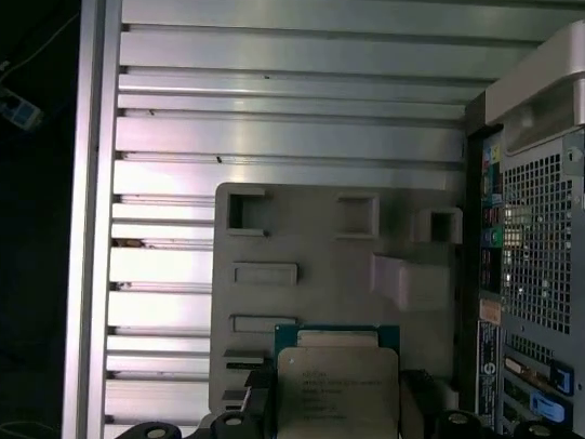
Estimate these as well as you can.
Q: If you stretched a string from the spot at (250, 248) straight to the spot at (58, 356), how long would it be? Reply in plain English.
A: Best guess: 1068 millimetres.
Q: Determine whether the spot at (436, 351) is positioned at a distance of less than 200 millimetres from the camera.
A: No
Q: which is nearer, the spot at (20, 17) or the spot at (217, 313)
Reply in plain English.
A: The spot at (217, 313), I think.
